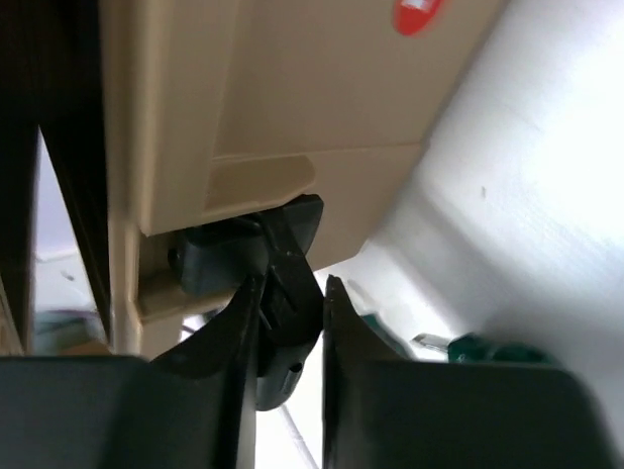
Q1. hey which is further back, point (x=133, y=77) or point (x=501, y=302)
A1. point (x=501, y=302)

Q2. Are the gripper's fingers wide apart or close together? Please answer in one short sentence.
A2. The gripper's fingers are close together.

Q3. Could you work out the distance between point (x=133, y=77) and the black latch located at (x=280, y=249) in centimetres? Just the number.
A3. 7.2

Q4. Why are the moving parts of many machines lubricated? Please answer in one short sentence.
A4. Lubrication reduces friction and wear between moving parts.

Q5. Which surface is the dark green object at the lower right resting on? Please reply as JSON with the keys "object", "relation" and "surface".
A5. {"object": "dark green object", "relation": "on", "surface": "white surface"}

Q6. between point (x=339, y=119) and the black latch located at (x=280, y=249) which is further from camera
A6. point (x=339, y=119)

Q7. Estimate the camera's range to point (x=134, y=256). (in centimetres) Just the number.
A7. 14.6

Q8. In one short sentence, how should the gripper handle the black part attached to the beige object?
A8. It should hold the black part gently but securely and move it slowly, so as not to strain its attachment to the beige object.

